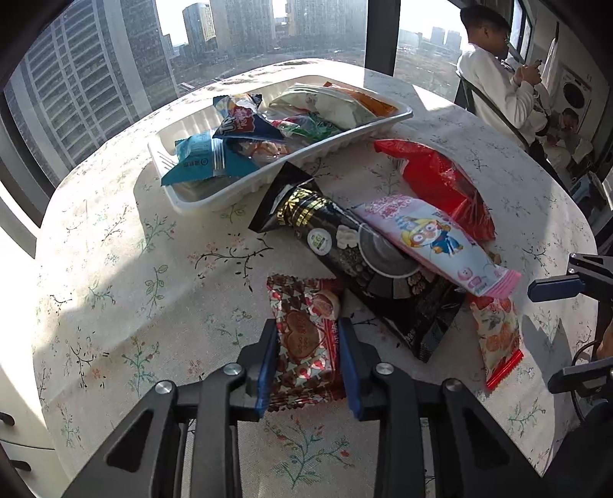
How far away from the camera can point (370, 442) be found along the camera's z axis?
3.52 inches

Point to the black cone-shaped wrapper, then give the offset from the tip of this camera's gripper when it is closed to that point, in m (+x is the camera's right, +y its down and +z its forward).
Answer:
(345,249), offset (0.019, -0.042, -0.017)

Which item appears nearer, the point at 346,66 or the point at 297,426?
the point at 297,426

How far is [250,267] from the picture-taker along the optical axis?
0.462 feet

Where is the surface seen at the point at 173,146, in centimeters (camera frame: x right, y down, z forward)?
(-15.8, -14.2, 22.2)

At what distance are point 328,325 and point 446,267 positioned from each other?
0.057 m

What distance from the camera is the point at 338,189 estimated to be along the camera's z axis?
172 millimetres

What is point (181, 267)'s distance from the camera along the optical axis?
143 mm

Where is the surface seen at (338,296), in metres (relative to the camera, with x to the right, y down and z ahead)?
(0.016, 0.016, 0.117)

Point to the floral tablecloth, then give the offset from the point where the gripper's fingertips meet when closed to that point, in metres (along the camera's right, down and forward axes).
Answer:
[127, 268], offset (-0.140, -0.032, 0.014)

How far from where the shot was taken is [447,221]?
0.318 feet

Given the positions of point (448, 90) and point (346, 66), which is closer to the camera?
point (346, 66)

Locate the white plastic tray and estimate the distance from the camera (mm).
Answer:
[199,203], 133 mm

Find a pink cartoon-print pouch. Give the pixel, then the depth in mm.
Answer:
[433, 241], 94 mm

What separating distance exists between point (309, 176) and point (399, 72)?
1.271 metres

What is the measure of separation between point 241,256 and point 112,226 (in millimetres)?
152

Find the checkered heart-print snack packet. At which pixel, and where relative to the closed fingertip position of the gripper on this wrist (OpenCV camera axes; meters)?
(305, 337), offset (0.000, -0.004, -0.032)

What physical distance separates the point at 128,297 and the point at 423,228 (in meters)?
0.190

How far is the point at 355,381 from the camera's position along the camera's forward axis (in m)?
0.073

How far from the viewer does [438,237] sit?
0.306 feet

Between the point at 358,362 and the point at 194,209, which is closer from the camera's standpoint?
the point at 358,362

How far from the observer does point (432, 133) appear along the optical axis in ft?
0.739
